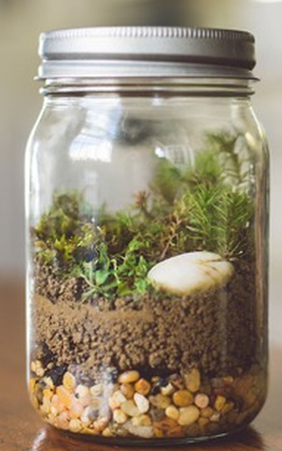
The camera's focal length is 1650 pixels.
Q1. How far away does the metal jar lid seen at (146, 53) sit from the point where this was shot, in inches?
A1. 20.8 in

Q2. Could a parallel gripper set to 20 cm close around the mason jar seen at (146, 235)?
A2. Yes

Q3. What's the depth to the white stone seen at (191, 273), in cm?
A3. 52.9 cm

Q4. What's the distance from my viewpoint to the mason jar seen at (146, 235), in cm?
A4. 52.8 cm

